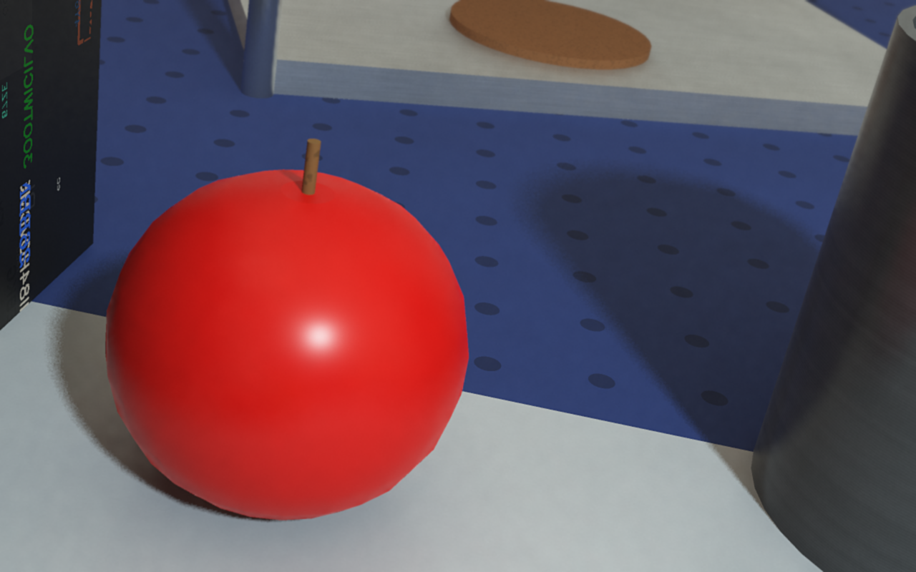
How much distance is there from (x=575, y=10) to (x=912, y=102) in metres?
0.364

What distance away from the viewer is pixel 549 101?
49.7 cm

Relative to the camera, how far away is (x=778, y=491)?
0.274 metres

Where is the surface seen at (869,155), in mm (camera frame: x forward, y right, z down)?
(248, 82, -26)

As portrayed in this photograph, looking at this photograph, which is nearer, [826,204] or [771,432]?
[771,432]

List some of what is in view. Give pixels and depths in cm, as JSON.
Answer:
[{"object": "coaster", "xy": [551, 33], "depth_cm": 54.1}]

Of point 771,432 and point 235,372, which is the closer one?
point 235,372

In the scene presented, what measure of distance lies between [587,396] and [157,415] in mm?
125

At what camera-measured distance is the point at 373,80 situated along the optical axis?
474 mm

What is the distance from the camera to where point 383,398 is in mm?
219

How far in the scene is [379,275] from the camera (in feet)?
0.724

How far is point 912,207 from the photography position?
23.4 centimetres

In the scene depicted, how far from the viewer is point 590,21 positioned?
1.873 ft

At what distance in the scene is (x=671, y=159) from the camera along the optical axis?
0.475 m

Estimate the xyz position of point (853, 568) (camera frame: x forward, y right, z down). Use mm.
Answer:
(257, 81, 58)

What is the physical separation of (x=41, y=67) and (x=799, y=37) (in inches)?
17.43

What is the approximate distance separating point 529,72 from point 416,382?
29.6 cm

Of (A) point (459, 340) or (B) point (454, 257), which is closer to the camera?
(A) point (459, 340)
